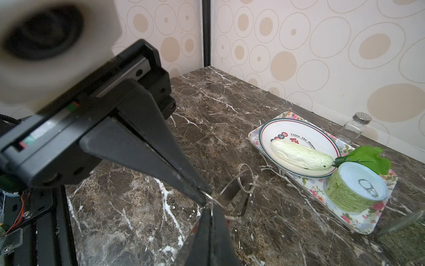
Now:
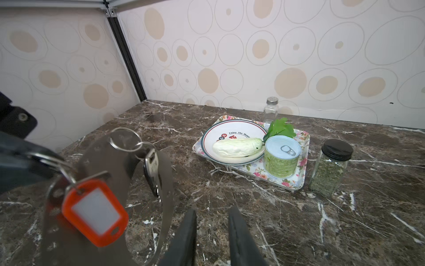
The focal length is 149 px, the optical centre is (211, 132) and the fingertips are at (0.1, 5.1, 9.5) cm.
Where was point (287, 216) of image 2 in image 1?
[338, 253]
